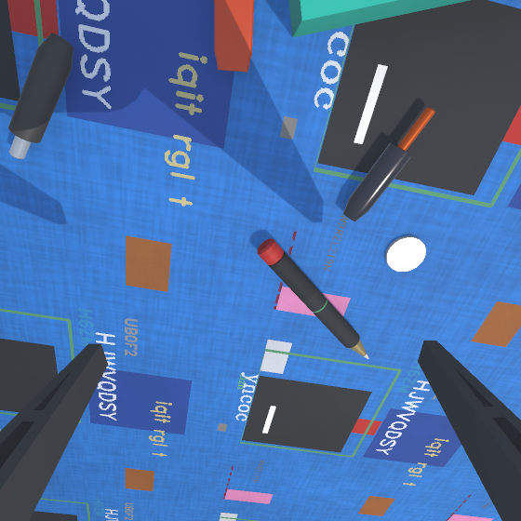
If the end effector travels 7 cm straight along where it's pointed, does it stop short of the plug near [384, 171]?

No

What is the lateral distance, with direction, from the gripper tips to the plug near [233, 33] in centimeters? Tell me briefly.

Estimate: 1.0 cm to the left.

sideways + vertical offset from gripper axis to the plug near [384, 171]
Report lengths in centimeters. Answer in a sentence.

Translate 5.1 cm to the right and 5.0 cm up.

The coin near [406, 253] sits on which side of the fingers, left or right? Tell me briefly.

Right!

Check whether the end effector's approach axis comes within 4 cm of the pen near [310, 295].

Yes

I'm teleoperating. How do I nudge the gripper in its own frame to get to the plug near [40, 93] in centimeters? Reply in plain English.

8.3 cm to the left, 7.9 cm up and 5.2 cm forward in the hand's frame.

